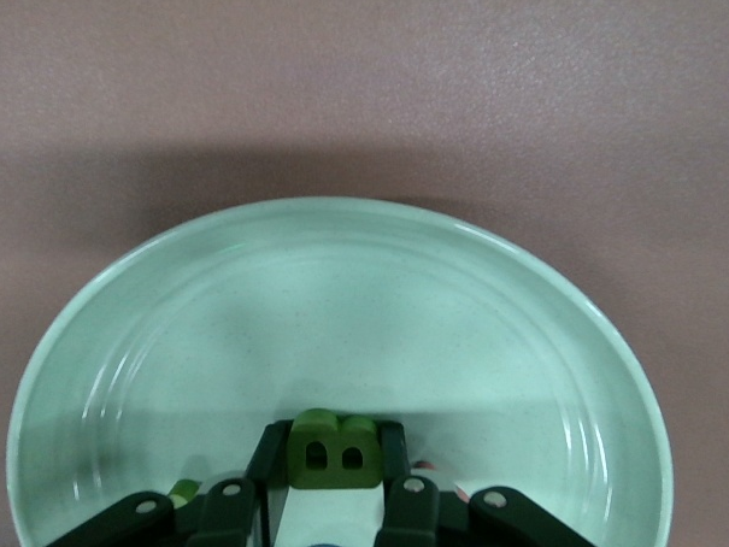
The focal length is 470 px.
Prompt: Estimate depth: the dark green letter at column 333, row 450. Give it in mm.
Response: 146

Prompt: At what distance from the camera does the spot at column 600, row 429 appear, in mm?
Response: 142

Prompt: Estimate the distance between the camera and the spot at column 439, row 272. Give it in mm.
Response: 136

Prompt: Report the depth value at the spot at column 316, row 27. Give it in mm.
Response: 127

